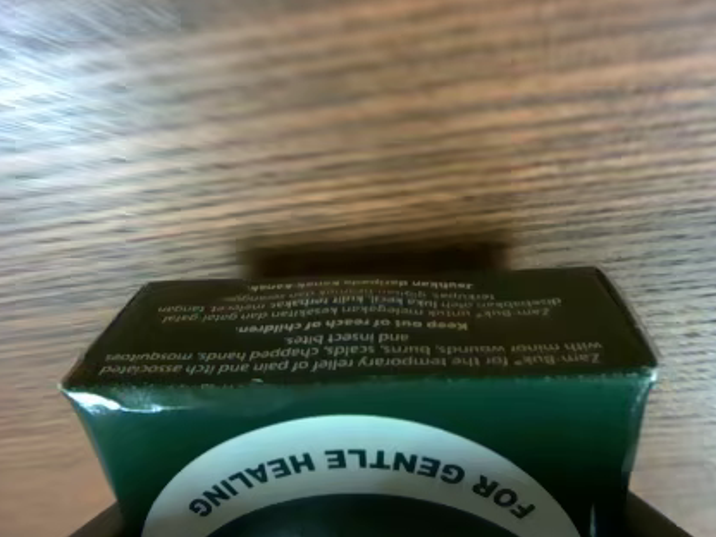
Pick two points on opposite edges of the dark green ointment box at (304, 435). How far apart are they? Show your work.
True size: about 6.0 cm
Endpoints: (92, 439), (638, 430)
Size in the image = sqrt((638 - 92)^2 + (439 - 430)^2) = 546 px
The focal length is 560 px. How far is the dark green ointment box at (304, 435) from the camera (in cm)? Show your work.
Distance from the camera = focal length * true size / size in the image = 560 * 6.0 / 546 = 6.2 cm
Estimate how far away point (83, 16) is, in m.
0.079
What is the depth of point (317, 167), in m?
0.087
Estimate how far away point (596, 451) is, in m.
0.061
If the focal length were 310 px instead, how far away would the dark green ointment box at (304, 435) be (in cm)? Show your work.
Distance from the camera = focal length * true size / size in the image = 310 * 6.0 / 546 = 3.4 cm
